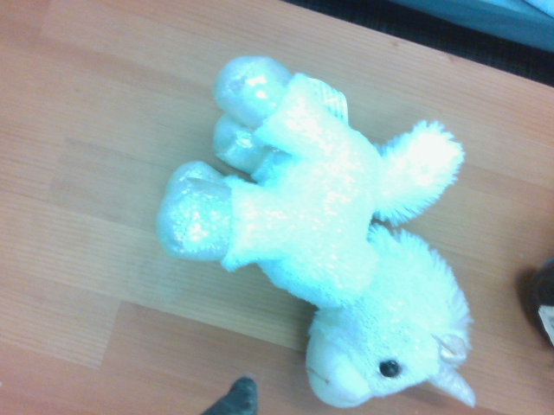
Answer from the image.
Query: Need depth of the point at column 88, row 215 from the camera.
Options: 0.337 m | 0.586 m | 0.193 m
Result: 0.337 m
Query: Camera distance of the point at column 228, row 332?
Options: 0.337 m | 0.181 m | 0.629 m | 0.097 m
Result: 0.337 m
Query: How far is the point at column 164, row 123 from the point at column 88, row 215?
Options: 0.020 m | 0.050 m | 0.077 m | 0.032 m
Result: 0.077 m
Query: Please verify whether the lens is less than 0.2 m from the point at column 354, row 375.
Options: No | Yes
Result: No
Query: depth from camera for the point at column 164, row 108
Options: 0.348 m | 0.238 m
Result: 0.348 m
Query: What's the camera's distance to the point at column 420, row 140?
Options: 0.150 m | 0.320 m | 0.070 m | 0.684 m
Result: 0.320 m
